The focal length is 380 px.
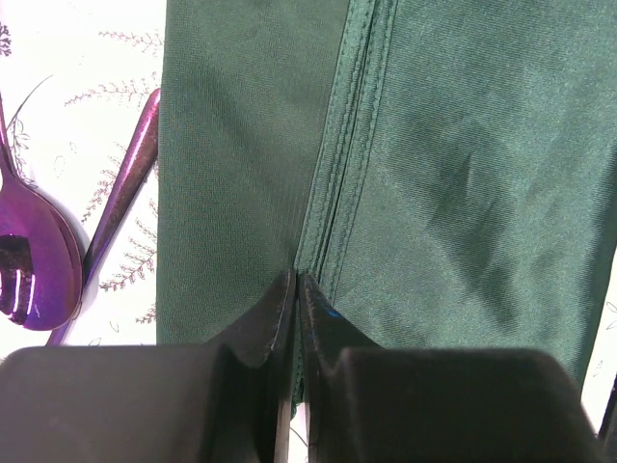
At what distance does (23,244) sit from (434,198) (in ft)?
0.493

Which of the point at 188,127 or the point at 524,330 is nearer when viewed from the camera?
the point at 188,127

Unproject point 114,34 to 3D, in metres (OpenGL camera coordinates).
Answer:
(-0.066, 0.070, -0.131)

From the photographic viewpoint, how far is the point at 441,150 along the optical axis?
0.139 m

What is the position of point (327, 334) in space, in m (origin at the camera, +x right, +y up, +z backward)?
(0.006, -0.022, -0.085)

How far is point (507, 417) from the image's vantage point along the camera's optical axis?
0.030 meters

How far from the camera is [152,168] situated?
143 millimetres

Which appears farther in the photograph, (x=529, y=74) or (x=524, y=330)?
(x=524, y=330)

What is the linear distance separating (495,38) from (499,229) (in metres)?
0.069

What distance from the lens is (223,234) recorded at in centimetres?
14.1

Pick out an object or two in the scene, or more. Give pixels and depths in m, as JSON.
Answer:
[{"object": "purple spoon", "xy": [34, 260], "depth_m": 0.135}]

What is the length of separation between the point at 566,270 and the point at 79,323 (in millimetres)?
202

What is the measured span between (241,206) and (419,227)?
0.068 metres

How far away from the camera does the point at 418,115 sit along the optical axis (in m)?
0.136

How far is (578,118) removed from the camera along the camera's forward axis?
13.7 centimetres

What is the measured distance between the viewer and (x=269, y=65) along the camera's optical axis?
128 millimetres

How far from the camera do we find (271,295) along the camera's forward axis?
0.115m
